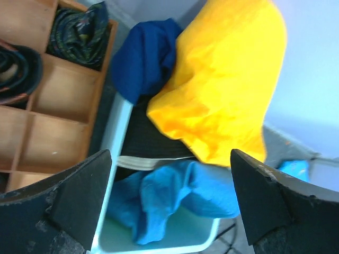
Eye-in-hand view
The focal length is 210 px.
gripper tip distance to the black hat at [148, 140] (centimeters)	13
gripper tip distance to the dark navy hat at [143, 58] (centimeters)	14
